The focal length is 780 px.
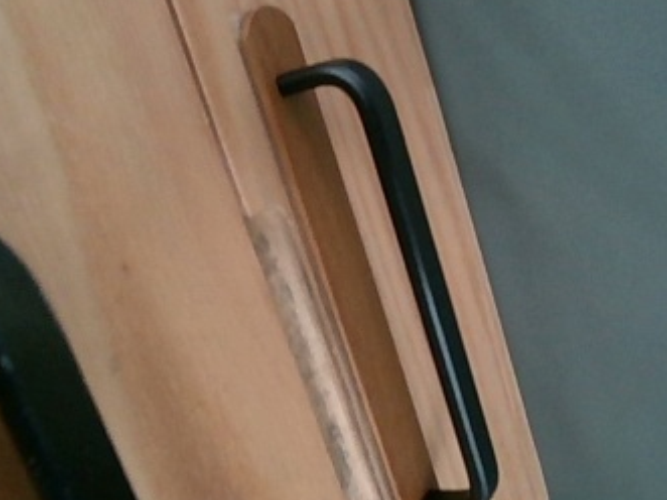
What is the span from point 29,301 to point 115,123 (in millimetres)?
78

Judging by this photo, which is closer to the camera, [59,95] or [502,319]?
[59,95]

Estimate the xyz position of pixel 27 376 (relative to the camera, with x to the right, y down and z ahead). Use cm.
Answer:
(-4.6, 1.9, 11.7)

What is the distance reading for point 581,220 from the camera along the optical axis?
1.160 feet

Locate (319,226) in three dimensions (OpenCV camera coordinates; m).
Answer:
(-0.005, -0.007, 0.256)

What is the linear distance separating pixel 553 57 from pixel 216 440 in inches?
8.81

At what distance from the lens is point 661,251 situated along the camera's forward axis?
34.1 cm

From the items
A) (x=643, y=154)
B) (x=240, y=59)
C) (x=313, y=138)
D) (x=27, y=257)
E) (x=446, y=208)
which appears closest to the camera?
(x=27, y=257)

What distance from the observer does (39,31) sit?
0.173 metres

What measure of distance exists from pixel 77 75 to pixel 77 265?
1.76 inches

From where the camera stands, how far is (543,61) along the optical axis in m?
0.336

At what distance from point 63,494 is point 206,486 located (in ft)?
0.266

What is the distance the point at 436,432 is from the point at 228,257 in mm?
126

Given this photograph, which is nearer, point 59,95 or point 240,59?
point 59,95

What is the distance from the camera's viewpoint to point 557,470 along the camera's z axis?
1.339 feet

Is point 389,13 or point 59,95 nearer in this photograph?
point 59,95

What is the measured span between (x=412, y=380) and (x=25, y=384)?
191mm

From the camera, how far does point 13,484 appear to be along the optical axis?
146mm

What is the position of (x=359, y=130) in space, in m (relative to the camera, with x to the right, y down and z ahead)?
(0.009, -0.043, 0.283)

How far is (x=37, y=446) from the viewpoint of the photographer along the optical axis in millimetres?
118

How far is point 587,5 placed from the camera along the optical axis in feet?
1.047

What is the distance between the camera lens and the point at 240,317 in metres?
0.219

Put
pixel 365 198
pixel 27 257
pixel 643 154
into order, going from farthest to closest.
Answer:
pixel 643 154, pixel 365 198, pixel 27 257
